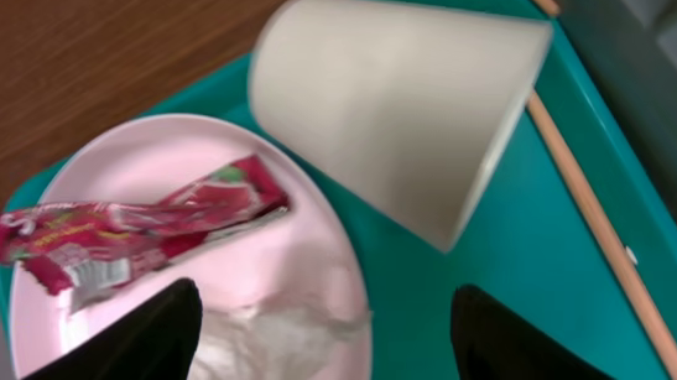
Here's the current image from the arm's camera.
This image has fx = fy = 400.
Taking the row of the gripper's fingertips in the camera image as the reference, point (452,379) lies below it.
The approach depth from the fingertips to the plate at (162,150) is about 4.1 inches.
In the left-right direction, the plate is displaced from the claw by 3.1 inches left.
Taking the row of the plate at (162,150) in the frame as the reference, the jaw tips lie below it.
